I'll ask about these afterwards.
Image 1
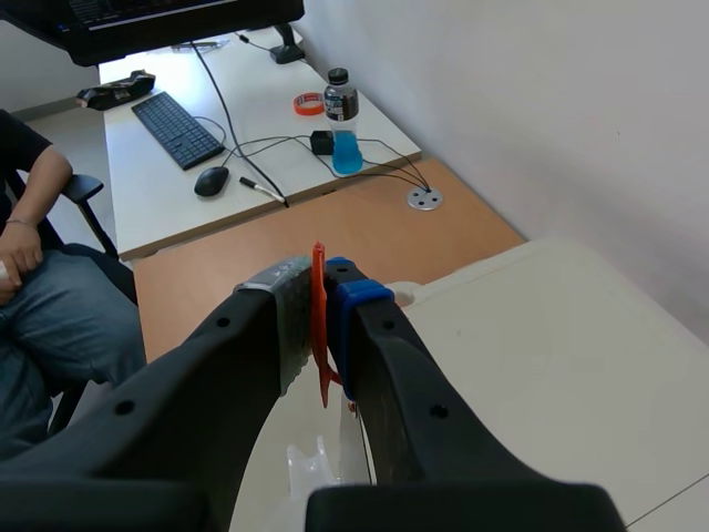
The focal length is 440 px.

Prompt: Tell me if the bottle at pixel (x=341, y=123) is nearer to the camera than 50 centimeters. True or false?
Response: False.

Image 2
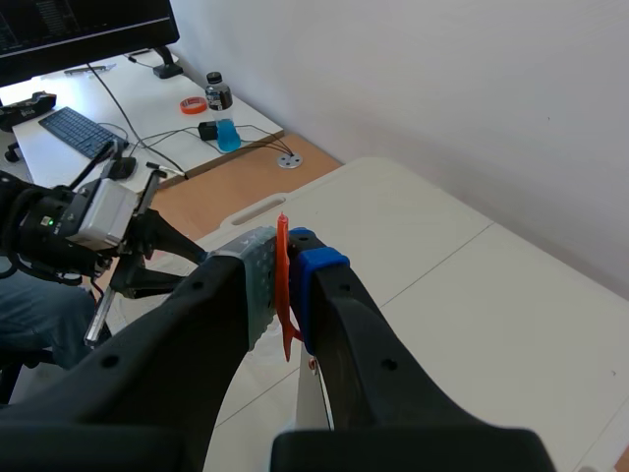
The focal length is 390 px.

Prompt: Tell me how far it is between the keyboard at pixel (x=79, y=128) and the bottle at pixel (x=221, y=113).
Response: Roughly 55.3 centimeters.

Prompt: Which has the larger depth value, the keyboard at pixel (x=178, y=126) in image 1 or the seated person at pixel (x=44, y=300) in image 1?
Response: Probably the keyboard.

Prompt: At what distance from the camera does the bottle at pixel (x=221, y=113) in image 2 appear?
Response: Roughly 110.3 centimeters from the viewpoint.

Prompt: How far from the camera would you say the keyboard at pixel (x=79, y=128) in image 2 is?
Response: 127.6 centimeters.

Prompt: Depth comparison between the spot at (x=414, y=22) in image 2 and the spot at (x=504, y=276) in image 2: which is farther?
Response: The spot at (x=414, y=22) in image 2, by depth.

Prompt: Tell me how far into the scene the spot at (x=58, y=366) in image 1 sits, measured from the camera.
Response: Estimated at 101.0 centimeters.

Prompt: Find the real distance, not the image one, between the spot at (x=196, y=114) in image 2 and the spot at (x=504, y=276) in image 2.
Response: About 114.9 centimeters.

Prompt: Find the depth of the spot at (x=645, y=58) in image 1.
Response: 49.8 centimeters, roughly.

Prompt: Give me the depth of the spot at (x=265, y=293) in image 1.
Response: 10.3 centimeters from the camera.

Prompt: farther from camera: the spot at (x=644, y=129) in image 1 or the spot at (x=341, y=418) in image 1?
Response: I think the spot at (x=644, y=129) in image 1.

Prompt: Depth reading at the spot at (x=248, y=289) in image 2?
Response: About 10.7 centimeters from the camera.

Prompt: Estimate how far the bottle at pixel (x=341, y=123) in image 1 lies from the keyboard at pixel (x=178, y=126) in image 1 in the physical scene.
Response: Straight line: 51.7 centimeters.

